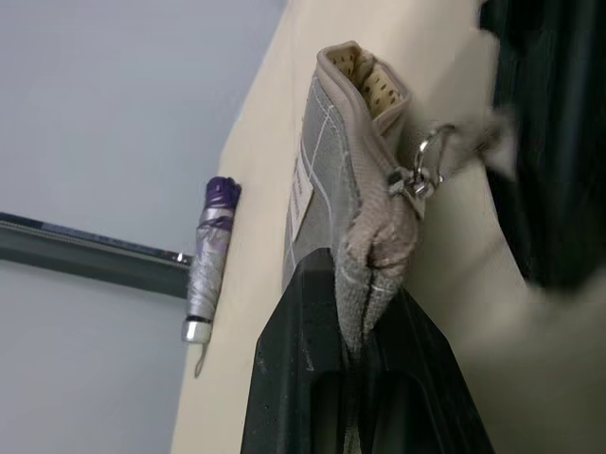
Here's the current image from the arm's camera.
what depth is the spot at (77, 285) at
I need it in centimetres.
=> 83.2 centimetres
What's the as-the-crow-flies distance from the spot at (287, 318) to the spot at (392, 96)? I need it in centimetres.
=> 11.7 centimetres
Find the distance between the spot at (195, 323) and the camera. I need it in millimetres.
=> 455 millimetres
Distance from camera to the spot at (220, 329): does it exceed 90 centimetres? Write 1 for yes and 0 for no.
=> 0
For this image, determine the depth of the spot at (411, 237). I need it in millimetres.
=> 61 millimetres
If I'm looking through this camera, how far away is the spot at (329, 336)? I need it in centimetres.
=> 6.1 centimetres
